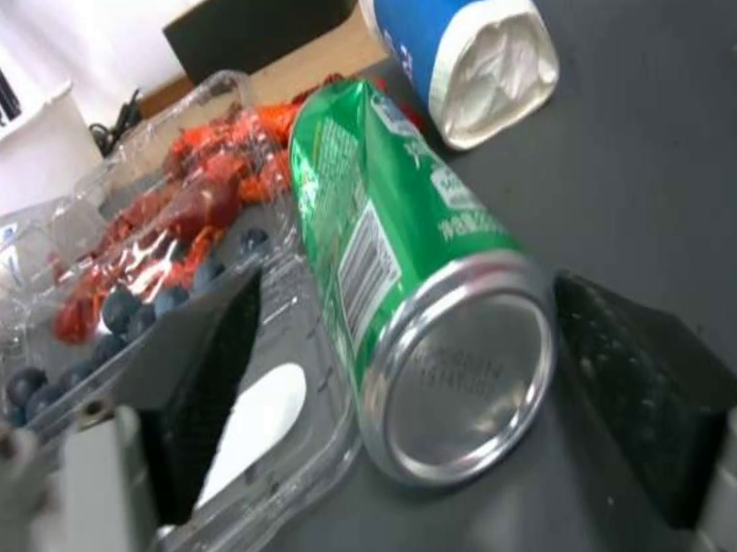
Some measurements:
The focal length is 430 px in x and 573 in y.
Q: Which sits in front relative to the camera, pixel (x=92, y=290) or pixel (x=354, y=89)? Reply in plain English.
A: Of pixel (x=92, y=290) and pixel (x=354, y=89), nearest the camera position is pixel (x=354, y=89).
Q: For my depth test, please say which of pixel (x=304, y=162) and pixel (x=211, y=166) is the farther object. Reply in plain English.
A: Between pixel (x=304, y=162) and pixel (x=211, y=166), the more distant from the lens is pixel (x=211, y=166).
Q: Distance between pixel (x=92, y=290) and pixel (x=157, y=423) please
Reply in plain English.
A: In the real scene, pixel (x=92, y=290) and pixel (x=157, y=423) are separated by 23.3 centimetres, point to point.
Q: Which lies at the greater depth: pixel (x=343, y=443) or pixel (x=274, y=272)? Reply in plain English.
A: Of pixel (x=343, y=443) and pixel (x=274, y=272), the one with the larger depth is pixel (x=274, y=272).
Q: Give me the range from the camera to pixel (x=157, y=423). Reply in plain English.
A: From the viewpoint of this photo, pixel (x=157, y=423) is 7.9 centimetres away.
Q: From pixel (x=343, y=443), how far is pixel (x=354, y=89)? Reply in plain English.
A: Measured in 3D, the distance from pixel (x=343, y=443) to pixel (x=354, y=89) is 11.0 centimetres.
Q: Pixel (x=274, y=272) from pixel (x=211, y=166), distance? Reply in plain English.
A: Measured point to point, pixel (x=274, y=272) and pixel (x=211, y=166) are 10.9 centimetres apart.
